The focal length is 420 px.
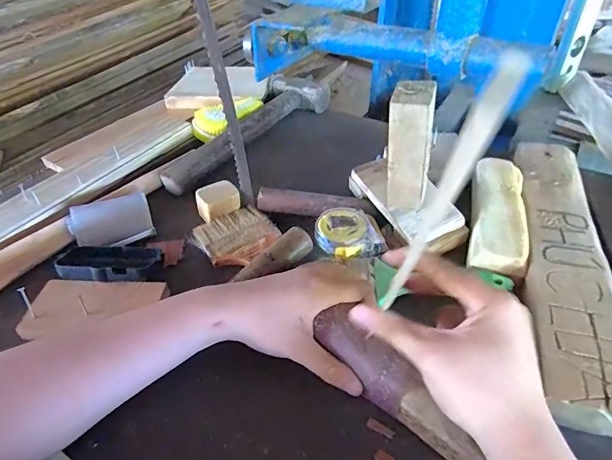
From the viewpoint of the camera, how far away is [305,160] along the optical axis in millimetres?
690

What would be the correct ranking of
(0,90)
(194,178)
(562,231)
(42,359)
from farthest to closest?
(0,90) → (194,178) → (562,231) → (42,359)

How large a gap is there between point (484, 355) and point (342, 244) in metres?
0.224

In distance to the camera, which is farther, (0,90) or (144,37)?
(144,37)

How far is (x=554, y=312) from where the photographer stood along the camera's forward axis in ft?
1.260

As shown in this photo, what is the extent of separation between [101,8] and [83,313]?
5.640 ft

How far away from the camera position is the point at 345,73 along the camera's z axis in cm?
253.7

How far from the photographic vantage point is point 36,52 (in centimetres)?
141.9

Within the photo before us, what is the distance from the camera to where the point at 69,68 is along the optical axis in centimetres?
150.4

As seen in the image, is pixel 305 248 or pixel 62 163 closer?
pixel 305 248

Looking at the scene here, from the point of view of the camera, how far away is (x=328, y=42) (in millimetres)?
364

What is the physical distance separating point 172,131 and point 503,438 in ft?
1.946

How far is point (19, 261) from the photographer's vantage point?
464 mm

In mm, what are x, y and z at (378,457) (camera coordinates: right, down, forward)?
(54, 173, 323)

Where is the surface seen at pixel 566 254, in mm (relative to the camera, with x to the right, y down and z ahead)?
(260, 25, 442)

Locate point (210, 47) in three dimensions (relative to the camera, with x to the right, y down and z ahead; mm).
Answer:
(-92, -175, 405)

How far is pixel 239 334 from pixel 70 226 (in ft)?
0.944

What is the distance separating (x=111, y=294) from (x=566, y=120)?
0.775 meters

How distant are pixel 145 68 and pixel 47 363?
160.7cm

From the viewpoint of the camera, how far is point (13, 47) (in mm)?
1403

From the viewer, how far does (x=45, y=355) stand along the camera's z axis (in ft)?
1.055

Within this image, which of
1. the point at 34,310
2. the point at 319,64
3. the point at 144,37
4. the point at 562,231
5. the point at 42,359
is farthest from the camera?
the point at 319,64

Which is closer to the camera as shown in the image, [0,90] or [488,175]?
[488,175]
